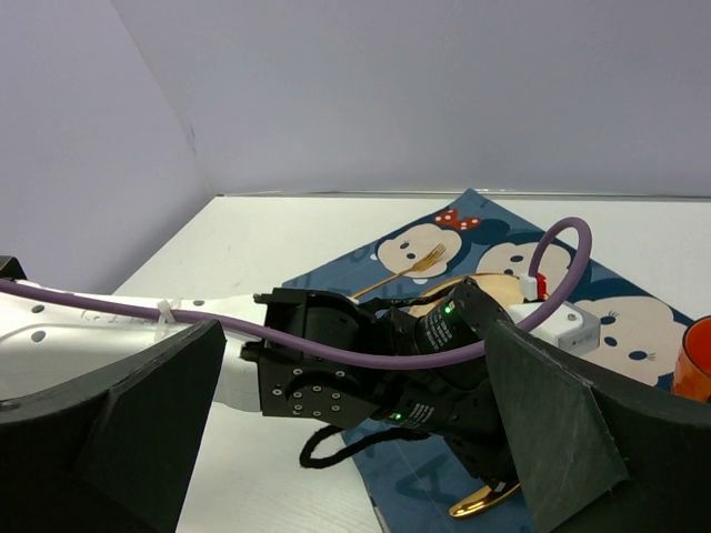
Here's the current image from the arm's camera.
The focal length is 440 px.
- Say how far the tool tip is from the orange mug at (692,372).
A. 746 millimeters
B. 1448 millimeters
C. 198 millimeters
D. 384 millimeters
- D
